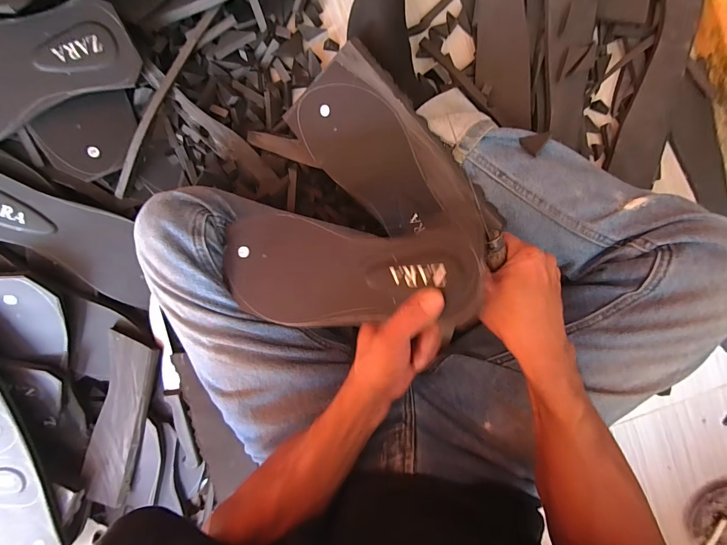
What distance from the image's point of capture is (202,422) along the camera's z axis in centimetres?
48.7

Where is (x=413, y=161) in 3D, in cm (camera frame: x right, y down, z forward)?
(5.5, -12.1, 38.1)

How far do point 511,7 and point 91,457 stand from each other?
0.78 metres

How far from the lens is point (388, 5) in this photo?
37.2 centimetres

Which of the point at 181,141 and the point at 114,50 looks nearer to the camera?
the point at 114,50

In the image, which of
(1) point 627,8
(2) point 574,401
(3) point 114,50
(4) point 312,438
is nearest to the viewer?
(2) point 574,401

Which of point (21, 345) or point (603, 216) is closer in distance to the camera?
point (603, 216)

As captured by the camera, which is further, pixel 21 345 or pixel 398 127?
pixel 21 345

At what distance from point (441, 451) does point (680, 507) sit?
0.50m

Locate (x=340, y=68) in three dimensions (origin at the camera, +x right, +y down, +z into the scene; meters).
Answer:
(-0.024, -0.218, 0.372)

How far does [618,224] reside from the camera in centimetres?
33.7

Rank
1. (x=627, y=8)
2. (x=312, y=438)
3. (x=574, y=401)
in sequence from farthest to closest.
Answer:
1. (x=627, y=8)
2. (x=312, y=438)
3. (x=574, y=401)

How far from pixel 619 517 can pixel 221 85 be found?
1.881 ft

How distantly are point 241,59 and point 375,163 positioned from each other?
0.21 meters

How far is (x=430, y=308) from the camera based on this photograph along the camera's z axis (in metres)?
0.27

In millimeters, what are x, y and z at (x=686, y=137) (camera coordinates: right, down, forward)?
(410, -171, 443)

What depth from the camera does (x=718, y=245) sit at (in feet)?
0.98

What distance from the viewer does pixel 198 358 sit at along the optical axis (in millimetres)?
380

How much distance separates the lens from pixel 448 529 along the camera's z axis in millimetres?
355

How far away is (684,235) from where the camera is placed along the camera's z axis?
31.0cm

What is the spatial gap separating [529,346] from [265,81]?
418 millimetres

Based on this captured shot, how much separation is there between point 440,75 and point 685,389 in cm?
57.2

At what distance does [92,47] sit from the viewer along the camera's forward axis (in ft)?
1.17
